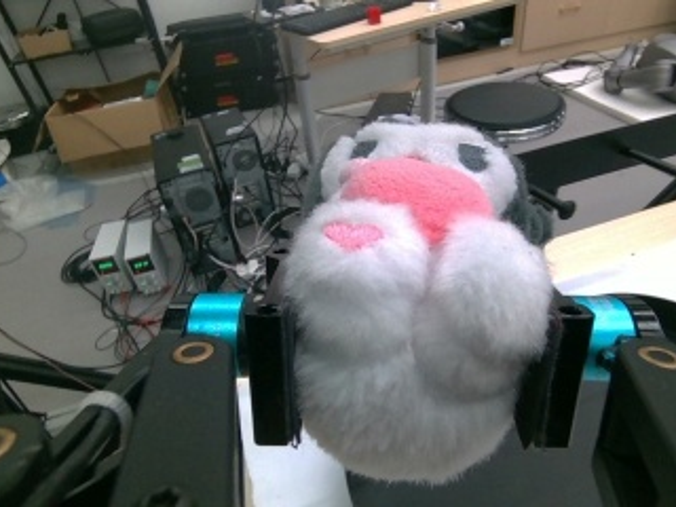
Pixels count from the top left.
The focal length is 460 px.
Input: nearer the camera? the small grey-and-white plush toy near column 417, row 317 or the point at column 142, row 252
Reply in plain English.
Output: Comparing how far the small grey-and-white plush toy near column 417, row 317 and the point at column 142, row 252 are from the camera, the nearer is the small grey-and-white plush toy near column 417, row 317.
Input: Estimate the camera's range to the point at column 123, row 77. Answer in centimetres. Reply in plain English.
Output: Relative to the camera, the point at column 123, row 77 sits at a depth of 265.1 centimetres.
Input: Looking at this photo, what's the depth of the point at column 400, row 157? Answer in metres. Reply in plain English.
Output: Relative to the camera, the point at column 400, row 157 sits at a depth of 0.090 metres.
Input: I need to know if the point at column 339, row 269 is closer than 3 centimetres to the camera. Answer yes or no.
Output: No
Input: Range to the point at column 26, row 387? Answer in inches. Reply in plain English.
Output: From the viewpoint of this photo, the point at column 26, row 387 is 55.7 inches away.
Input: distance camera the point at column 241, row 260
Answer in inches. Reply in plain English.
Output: The camera is separated from the point at column 241, row 260 by 60.5 inches.
